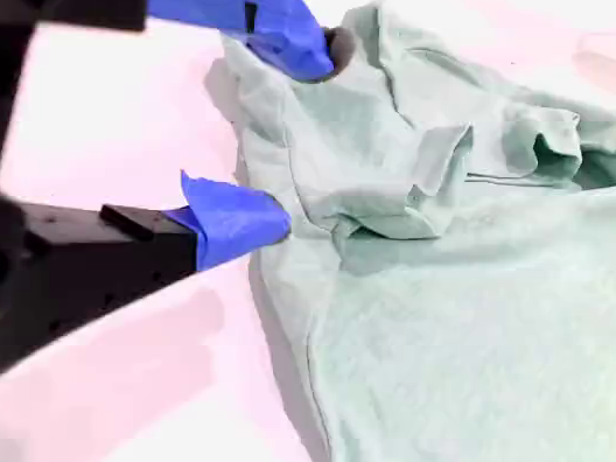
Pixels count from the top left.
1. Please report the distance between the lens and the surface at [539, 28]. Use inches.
Approximately 13.9 in.
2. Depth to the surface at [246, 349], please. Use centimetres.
Approximately 15.2 cm.
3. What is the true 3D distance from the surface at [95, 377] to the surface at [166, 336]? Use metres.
Approximately 0.021 m.
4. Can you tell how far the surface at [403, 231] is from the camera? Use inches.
Approximately 6.5 in.
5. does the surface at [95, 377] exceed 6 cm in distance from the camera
Yes.
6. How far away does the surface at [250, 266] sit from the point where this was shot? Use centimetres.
Approximately 17.3 cm.
